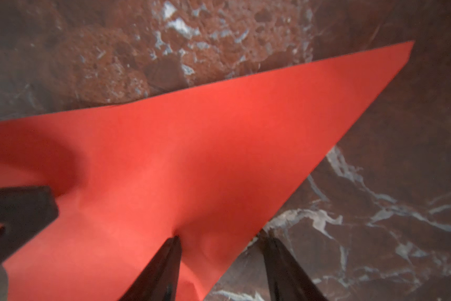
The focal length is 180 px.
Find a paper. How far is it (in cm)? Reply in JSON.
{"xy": [189, 163], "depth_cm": 8.6}
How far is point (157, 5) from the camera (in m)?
0.080
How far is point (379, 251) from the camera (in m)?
0.094
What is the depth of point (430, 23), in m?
0.077
